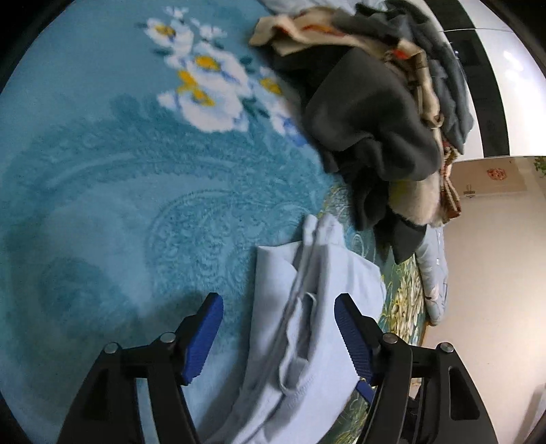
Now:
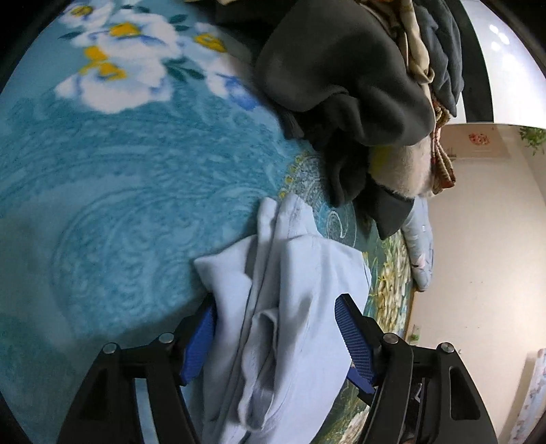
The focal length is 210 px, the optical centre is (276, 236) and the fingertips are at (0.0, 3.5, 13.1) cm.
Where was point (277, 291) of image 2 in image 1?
[316, 280]
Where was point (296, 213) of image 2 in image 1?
[331, 227]
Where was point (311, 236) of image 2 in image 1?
[341, 246]
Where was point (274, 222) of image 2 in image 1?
[314, 233]
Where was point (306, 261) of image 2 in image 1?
[337, 262]
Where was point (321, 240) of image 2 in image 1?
[347, 251]
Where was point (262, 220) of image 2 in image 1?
[306, 230]
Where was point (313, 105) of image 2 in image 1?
[346, 146]
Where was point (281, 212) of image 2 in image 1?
[320, 226]
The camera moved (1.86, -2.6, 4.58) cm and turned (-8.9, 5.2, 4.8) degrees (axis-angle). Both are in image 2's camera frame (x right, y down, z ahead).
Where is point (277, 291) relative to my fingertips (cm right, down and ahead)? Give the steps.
Same point in image 1: (316, 280)
Lens distortion: small
Corrected for the turn = (316, 280) rotated by (8.9, -5.2, -4.8) degrees = (298, 244)
Parallax in y = 244 - 291 = -47 px
Pixels from centre = 244 - 236 = 8 px
Depth = (focal length * move down - pixels from centre * move ahead) / parallax = (210 * (-2.6) - 8 * 4.58) / (-47) = (-546 - 36.64) / (-47) = -582.64 / (-47) = 12.4 cm
Right of the camera = (x - centre x) * depth / focal length = (277 - 276) * 12.4 / 210 = 0.1 cm
Down from the camera = (y - centre y) * depth / focal length = (291 - 236) * 12.4 / 210 = 3.2 cm
Offset = (right, down, depth) - fingertips = (0.1, 3.2, 12.4) - (0.0, 3.5, 13.1) = (0.1, -0.3, -0.7) cm
Between the fingers? yes
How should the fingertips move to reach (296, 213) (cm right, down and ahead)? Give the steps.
Same point in image 1: (331, 227)
Lens distortion: small
Corrected for the turn = (331, 227) rotated by (8.9, -5.2, -4.8) degrees = (310, 191)
Parallax in y = 191 - 213 = -22 px
Pixels from centre = 191 - 236 = -45 px
Depth = (focal length * move down - pixels from centre * move ahead) / parallax = (210 * (-2.6) - (-45) * 4.58) / (-22) = (-546 - (-206.1)) / (-22) = -339.9 / (-22) = 15.4 cm
Right of the camera = (x - centre x) * depth / focal length = (296 - 276) * 15.4 / 210 = 1.5 cm
Down from the camera = (y - centre y) * depth / focal length = (213 - 236) * 15.4 / 210 = -1.7 cm
Offset = (right, down, depth) - fingertips = (1.5, -1.7, 15.4) - (0.0, 3.5, 13.1) = (1.5, -5.2, 2.3) cm
Between the fingers? no
